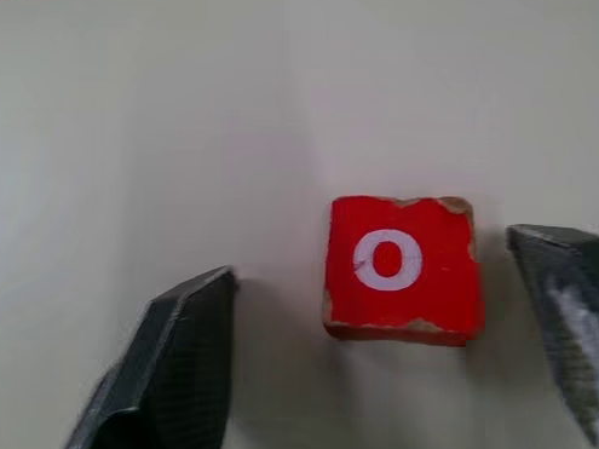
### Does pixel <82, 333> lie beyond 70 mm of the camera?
yes

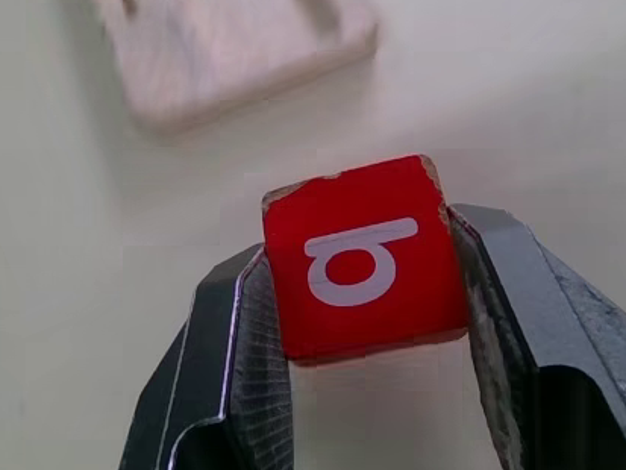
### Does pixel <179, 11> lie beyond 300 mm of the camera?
no

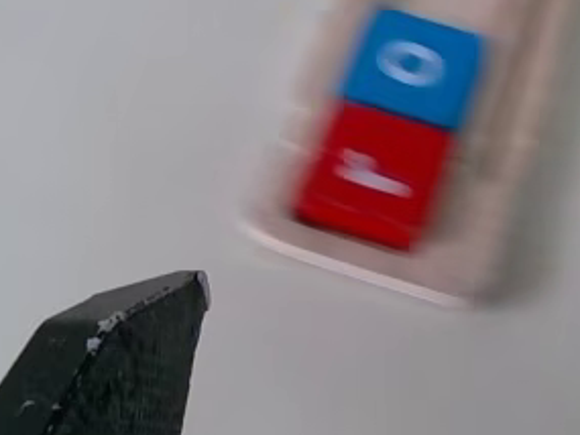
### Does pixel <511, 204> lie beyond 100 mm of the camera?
yes

